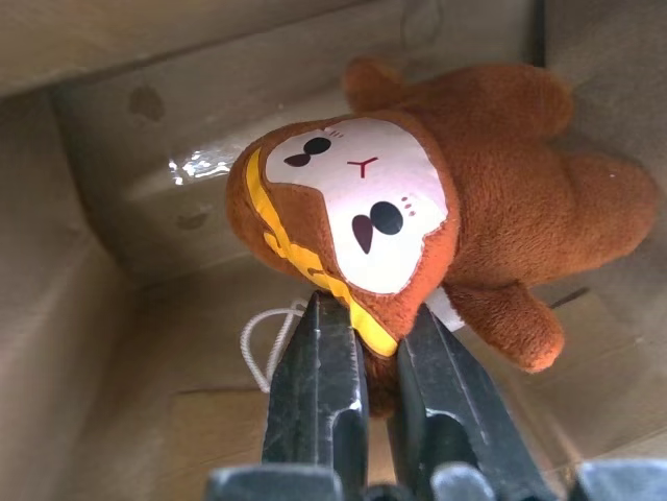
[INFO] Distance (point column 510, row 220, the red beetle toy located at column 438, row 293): red beetle toy not visible
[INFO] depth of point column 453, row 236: 88 mm
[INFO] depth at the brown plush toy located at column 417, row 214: 83 mm
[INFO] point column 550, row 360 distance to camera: 106 mm
